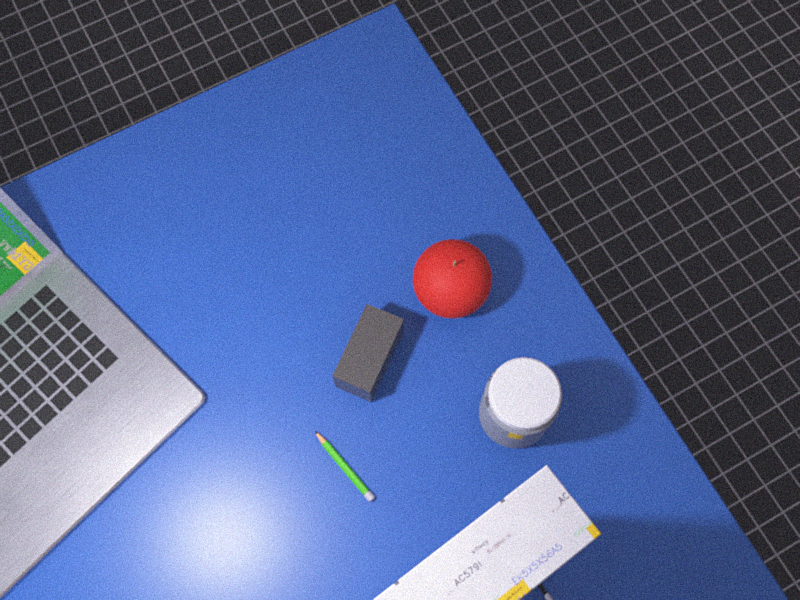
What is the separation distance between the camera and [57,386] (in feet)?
2.901

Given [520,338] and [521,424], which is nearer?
[521,424]

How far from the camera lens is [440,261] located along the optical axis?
0.863 m

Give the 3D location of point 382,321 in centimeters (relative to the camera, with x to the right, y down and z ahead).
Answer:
(-1.7, 2.0, 87.1)

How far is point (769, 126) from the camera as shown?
5.829ft

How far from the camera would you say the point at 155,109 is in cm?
179.7

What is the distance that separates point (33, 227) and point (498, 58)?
1.163 metres

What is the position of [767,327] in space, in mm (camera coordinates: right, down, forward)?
(660, 49, 1643)

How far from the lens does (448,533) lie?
0.849 meters

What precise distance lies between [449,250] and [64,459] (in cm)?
41.3

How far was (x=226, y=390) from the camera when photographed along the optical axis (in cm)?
89.5

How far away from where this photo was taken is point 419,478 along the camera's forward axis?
0.866m

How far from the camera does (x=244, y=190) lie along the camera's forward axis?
96.6 centimetres

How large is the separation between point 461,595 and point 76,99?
152.8 cm

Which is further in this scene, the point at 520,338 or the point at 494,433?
the point at 520,338

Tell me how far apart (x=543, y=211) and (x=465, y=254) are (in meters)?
0.888

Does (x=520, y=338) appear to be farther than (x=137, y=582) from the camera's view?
Yes
